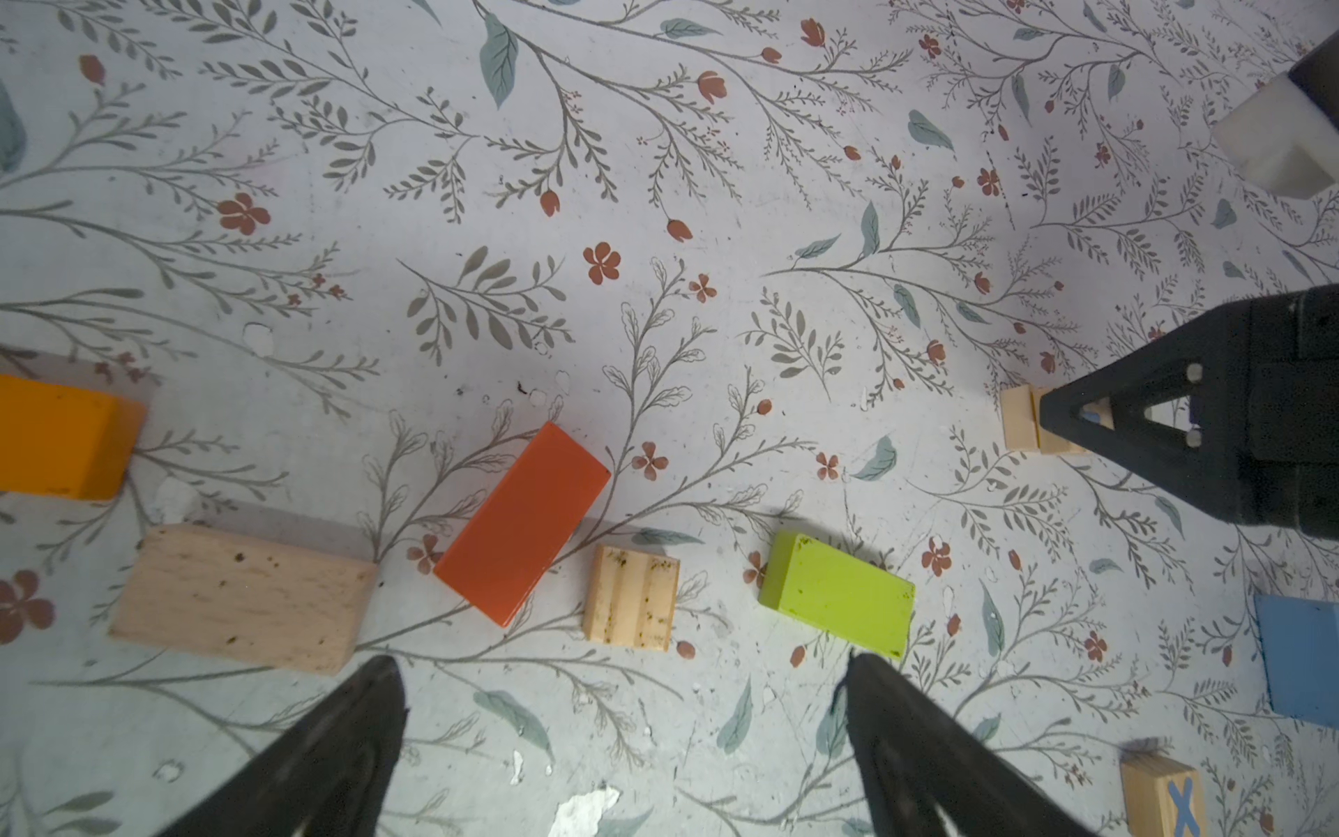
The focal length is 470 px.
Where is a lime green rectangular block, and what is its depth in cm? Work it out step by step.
Location: (825, 588)
Opposite edges: (769, 563), (909, 624)
Span in the image = √((909 - 769)² + (624 - 563)²) = 153 px
Actual span ≈ 6.3 cm
Depth = focal length · actual span / span in the image = 470 · 6.3 / 153 = 19.4 cm
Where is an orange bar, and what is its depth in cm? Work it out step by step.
Location: (523, 524)
Opposite edges: (489, 496), (560, 550)
Span in the image = √((560 - 489)² + (550 - 496)²) = 89 px
Actual span ≈ 2.9 cm
Depth = focal length · actual span / span in the image = 470 · 2.9 / 89 = 15.3 cm
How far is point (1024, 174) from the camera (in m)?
0.28
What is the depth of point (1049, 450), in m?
0.22
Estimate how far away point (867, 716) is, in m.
0.09
